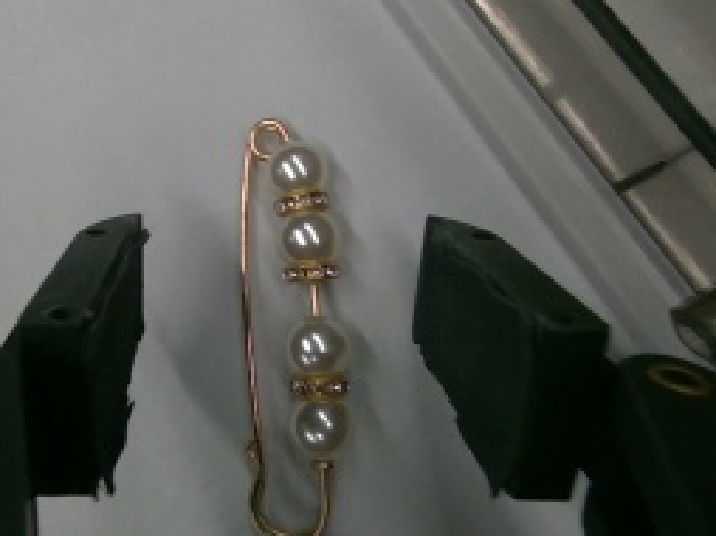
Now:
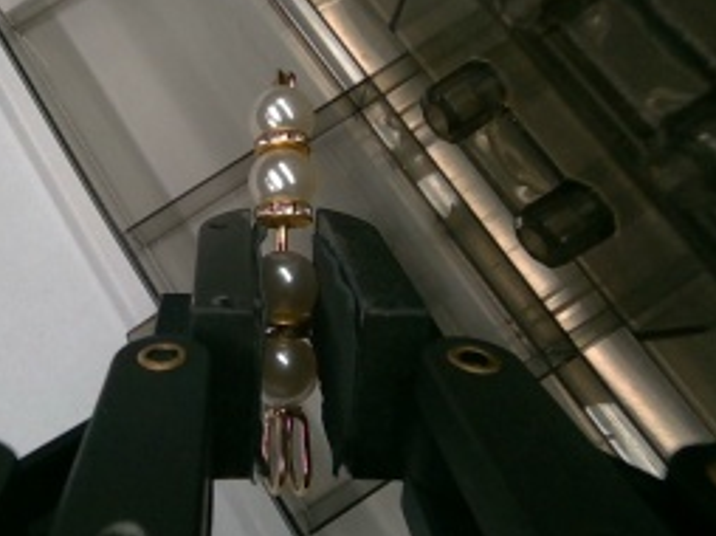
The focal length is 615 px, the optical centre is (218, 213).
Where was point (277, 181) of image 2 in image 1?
moved
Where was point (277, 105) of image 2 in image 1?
moved
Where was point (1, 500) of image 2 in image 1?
on the gripper
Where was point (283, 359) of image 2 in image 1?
on the gripper
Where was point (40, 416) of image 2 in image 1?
hidden
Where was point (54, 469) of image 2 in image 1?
on the gripper
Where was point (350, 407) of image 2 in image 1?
on the gripper
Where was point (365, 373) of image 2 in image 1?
on the gripper
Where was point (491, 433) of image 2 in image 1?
on the gripper
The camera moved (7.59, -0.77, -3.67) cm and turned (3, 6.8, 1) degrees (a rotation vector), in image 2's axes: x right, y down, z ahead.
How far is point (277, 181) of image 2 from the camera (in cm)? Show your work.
Same point in image 1: it moved, so can't triangulate
Depth ≈ 9.0 cm
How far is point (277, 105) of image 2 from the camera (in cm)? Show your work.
Same point in image 1: it moved, so can't triangulate
Depth ≈ 9.3 cm
